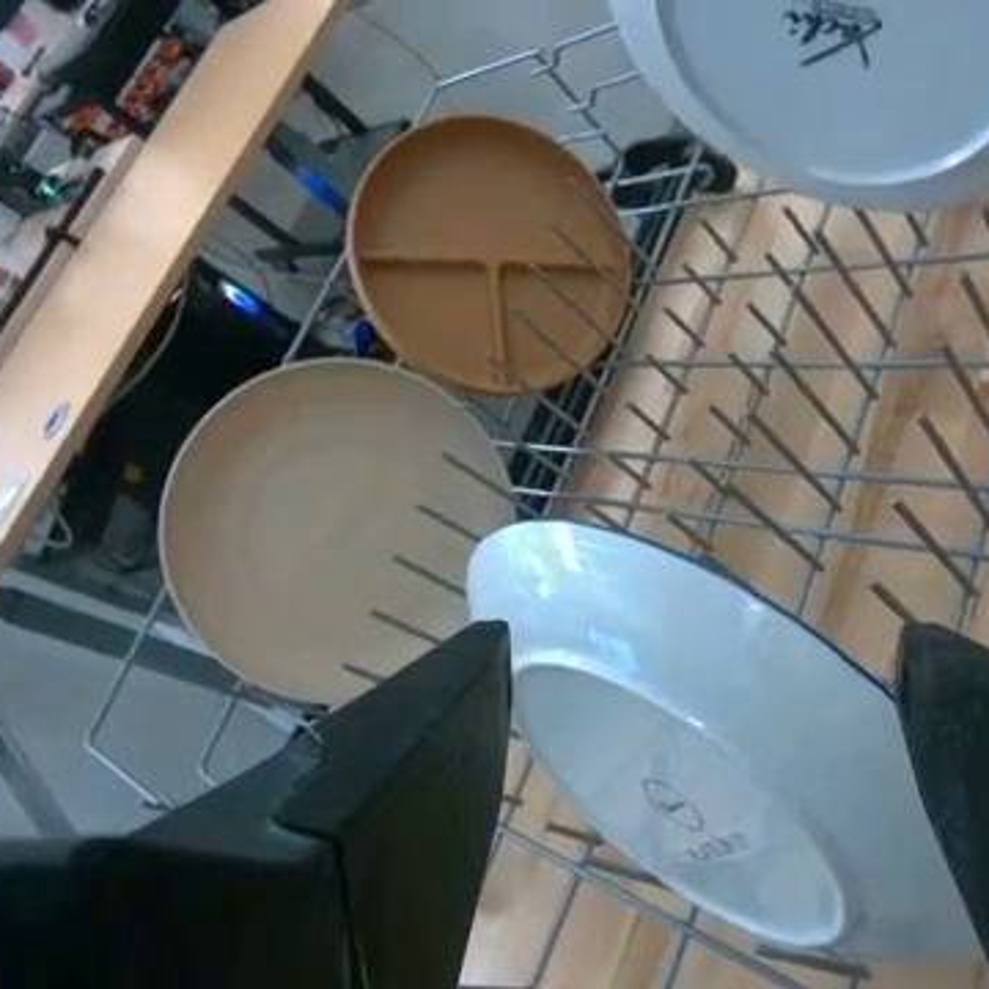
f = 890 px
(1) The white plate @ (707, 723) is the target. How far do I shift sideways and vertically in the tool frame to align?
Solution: 1.1 cm right, 8.4 cm down
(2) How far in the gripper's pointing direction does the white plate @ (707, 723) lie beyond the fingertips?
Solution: around 11.0 cm
